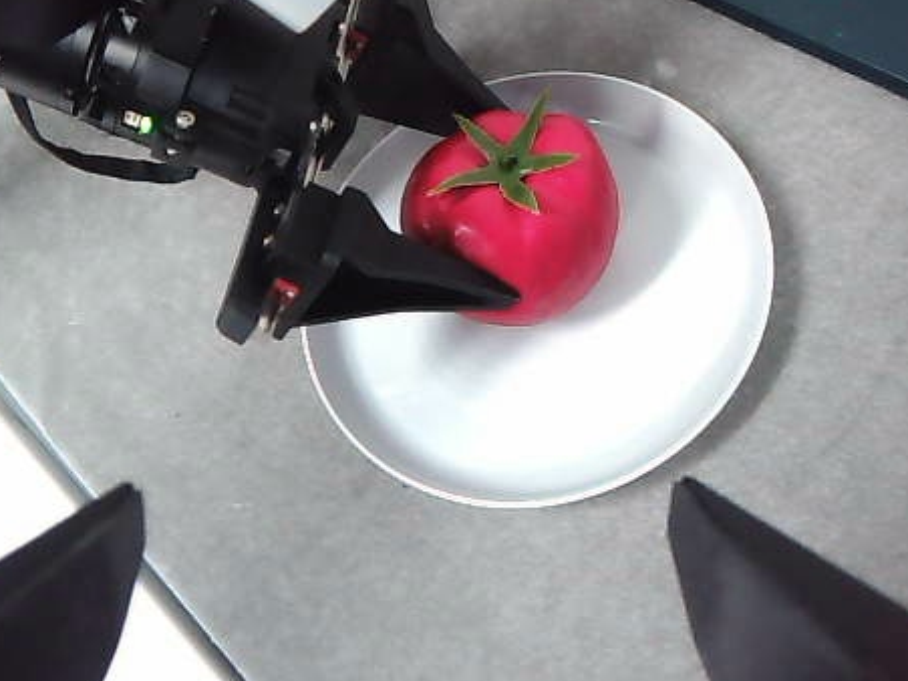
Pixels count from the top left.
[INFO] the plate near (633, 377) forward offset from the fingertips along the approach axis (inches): 8
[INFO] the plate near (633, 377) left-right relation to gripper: right
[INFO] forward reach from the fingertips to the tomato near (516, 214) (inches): 7
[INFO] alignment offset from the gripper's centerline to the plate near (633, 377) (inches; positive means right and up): (3, -3)
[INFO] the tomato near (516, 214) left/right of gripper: right
